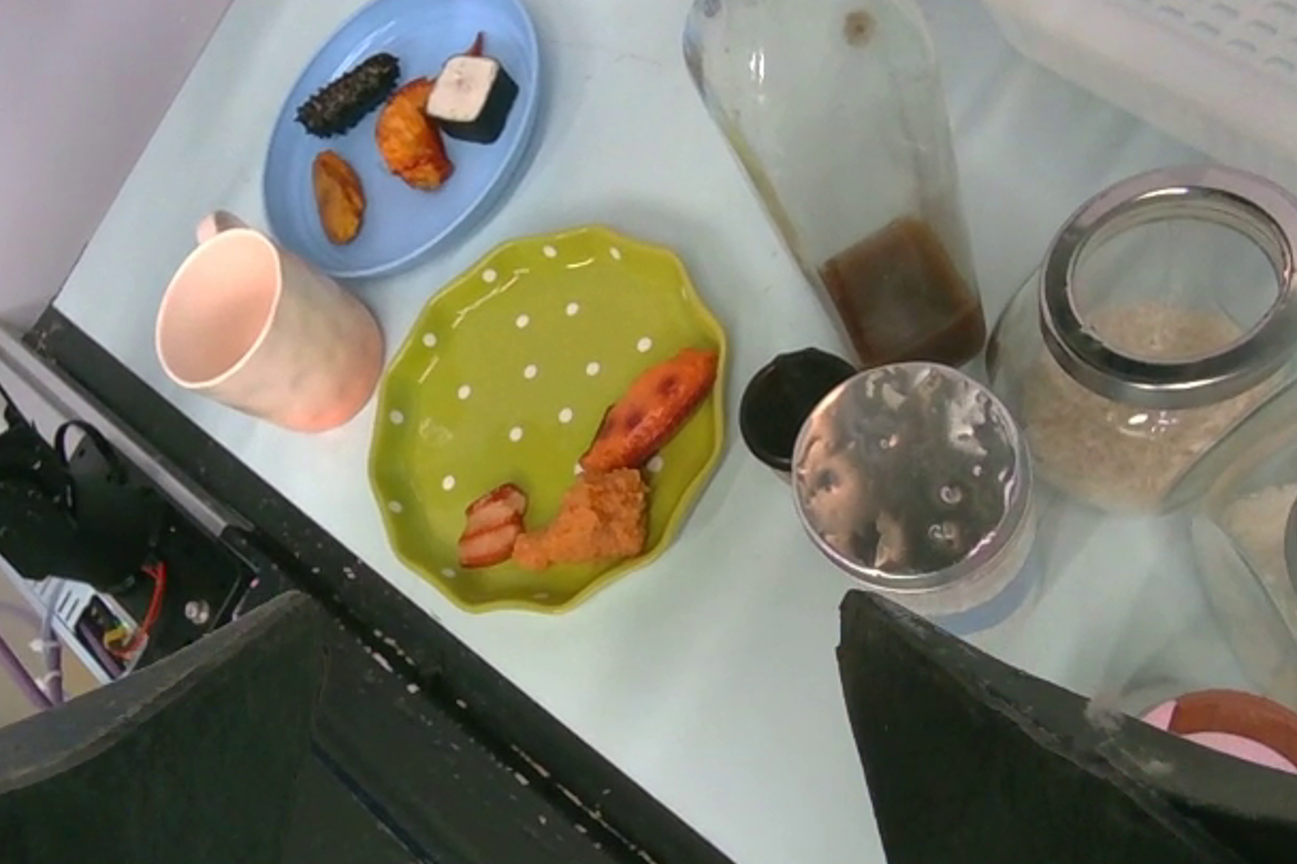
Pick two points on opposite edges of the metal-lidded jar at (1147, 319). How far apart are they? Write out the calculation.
Physical span ≈ 7.4 cm
Edges: (1057, 234), (1250, 415)
Span in the image = sqrt((1250 - 1057)^2 + (415 - 234)^2) = 265 px
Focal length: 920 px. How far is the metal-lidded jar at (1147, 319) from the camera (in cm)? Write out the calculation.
Depth = focal length * physical span / span in the image = 920 * 7.4 / 265 = 25.7 cm
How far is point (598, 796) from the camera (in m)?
0.413
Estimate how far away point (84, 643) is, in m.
0.581
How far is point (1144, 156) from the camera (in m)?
0.364
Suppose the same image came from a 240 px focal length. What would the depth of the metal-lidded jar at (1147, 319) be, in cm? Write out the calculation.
Depth = focal length * physical span / span in the image = 240 * 7.4 / 265 = 6.7 cm
